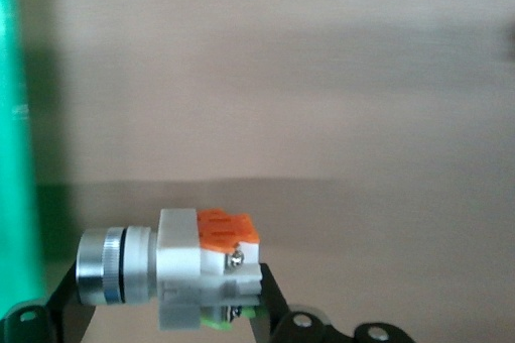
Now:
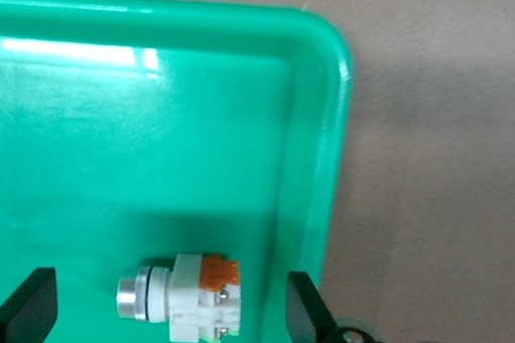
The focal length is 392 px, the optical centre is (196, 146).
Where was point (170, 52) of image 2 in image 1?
out of view
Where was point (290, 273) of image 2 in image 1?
on the gripper
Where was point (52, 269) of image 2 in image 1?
on the gripper
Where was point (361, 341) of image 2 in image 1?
on the gripper
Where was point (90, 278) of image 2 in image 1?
out of view
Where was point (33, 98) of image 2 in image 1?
out of view
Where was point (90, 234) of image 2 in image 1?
out of view
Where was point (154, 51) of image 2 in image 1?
out of view
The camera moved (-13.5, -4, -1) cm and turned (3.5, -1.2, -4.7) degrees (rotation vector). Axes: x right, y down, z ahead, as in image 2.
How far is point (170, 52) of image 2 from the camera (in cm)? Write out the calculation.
Match in image 1: out of view, so can't triangulate
Depth ≈ 20.0 cm
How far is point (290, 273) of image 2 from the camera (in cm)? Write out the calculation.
Match in image 1: it moves with the camera, so can't triangulate
Depth ≈ 14.6 cm
